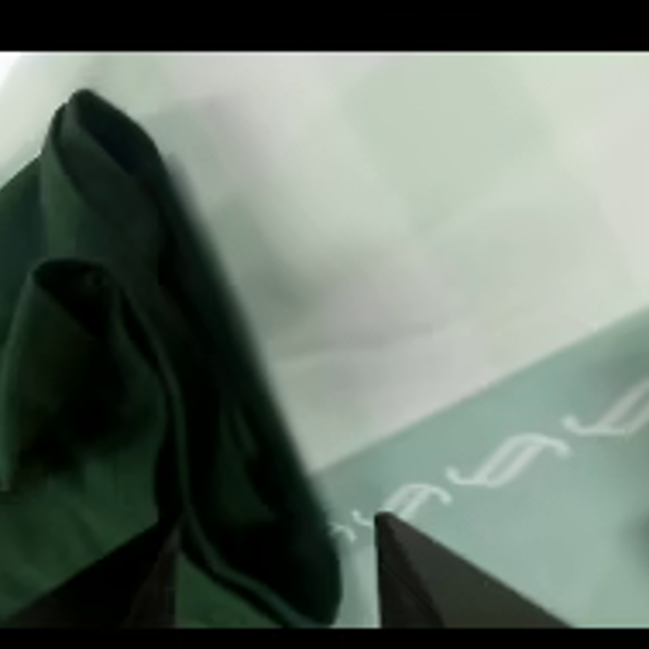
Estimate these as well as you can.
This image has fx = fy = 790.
If you stretched a string from the point at (90, 554) straight to the point at (554, 142), how long would it be, in inches? Digits only.
8.2
How far off is the point at (266, 434) from the point at (533, 238), in inches? Digits only.
4.0
Roughly how far is the point at (255, 242) from the point at (262, 386) in the actual scene, in inches? Digits only.
1.8
